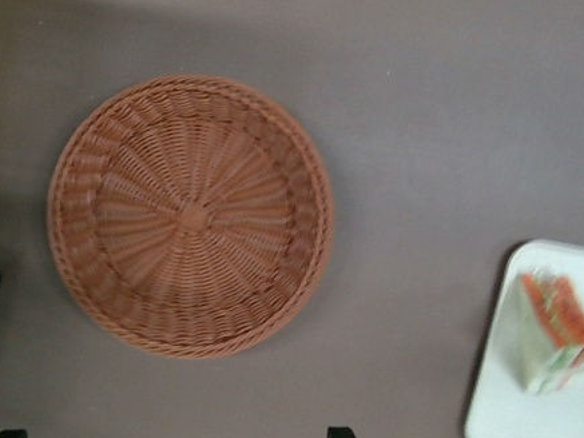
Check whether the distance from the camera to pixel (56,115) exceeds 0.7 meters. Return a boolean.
false

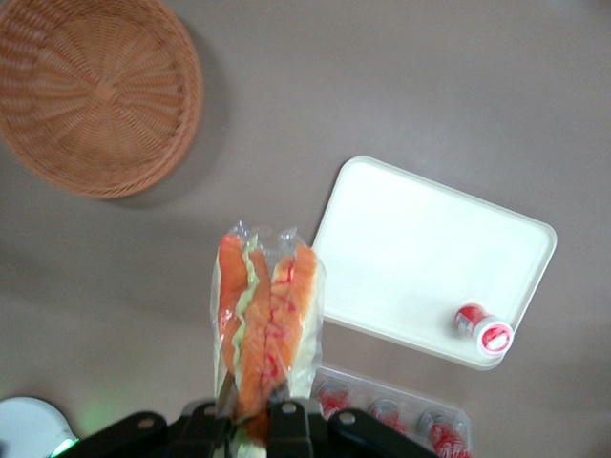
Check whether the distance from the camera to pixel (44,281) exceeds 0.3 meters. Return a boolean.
true

